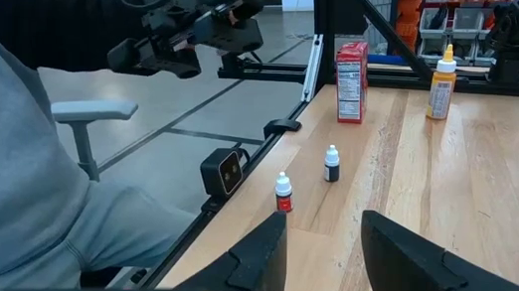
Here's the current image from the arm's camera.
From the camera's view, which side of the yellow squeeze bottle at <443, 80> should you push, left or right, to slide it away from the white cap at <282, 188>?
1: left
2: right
1
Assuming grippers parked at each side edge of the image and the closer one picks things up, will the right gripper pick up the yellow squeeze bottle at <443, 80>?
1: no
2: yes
2
